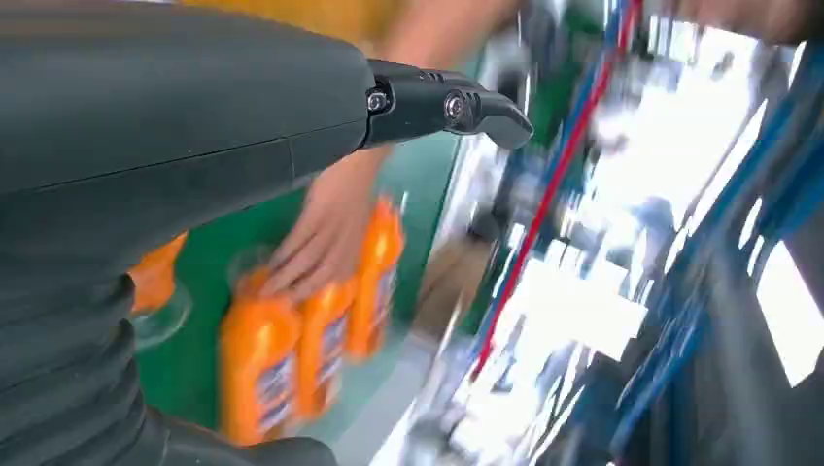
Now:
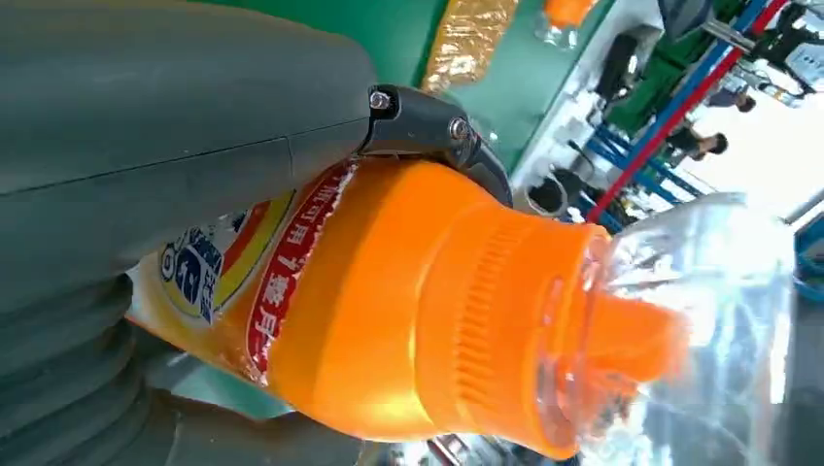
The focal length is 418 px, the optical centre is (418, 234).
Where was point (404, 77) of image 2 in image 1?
hidden
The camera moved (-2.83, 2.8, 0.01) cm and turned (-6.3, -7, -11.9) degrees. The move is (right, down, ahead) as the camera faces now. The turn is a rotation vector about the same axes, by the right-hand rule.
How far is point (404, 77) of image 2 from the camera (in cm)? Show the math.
Same point in image 1: hidden, so can't triangulate
Estimated depth: about 41.7 cm
